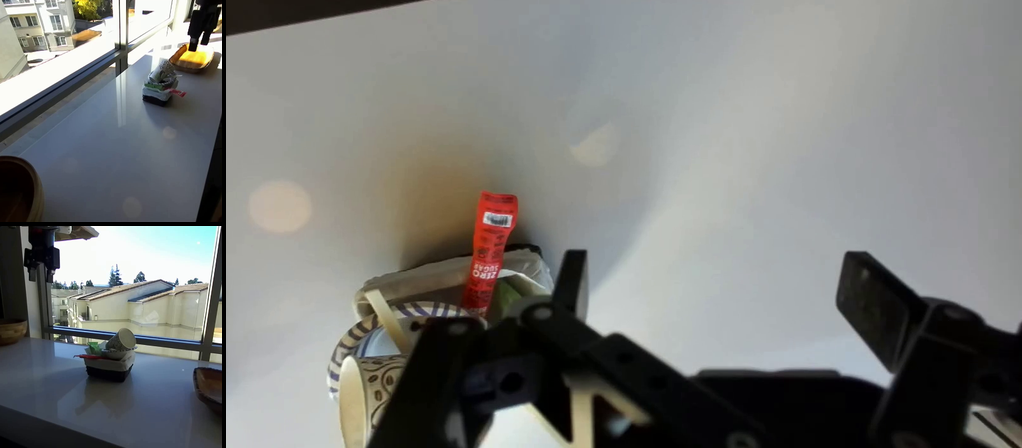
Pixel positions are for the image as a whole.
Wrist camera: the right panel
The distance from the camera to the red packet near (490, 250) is 410 millimeters.
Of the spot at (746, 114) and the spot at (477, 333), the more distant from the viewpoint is the spot at (746, 114).
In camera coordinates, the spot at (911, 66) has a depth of 495 millimeters.
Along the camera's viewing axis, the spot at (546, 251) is 523 millimeters out.
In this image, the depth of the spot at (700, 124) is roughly 495 millimeters.
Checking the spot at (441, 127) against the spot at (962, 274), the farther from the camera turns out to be the spot at (962, 274).
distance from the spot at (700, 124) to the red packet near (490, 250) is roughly 250 millimeters
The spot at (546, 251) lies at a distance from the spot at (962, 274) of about 517 millimeters.
